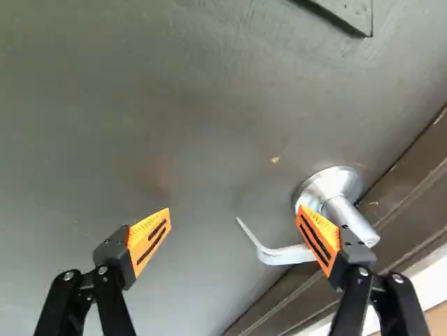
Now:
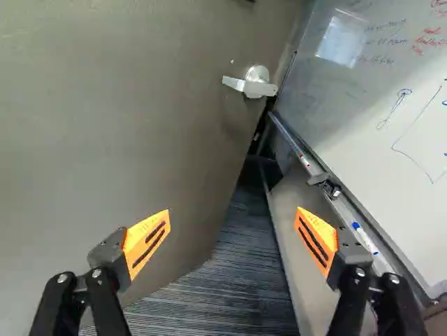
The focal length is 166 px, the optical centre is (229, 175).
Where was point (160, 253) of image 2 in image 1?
hidden
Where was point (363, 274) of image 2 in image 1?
on the gripper
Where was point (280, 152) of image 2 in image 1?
hidden
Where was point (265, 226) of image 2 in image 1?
hidden
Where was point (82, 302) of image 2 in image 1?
on the gripper
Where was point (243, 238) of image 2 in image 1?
hidden
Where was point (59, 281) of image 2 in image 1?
on the gripper
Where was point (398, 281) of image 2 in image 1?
on the gripper
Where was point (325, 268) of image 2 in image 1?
on the gripper
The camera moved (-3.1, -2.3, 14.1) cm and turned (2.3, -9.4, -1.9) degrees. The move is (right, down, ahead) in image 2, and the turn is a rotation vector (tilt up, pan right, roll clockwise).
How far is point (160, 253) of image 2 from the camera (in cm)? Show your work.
Same point in image 1: hidden, so can't triangulate
Estimated depth ≈ 68.4 cm
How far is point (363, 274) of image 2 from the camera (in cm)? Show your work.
Same point in image 1: it moves with the camera, so can't triangulate
Estimated depth ≈ 10.2 cm
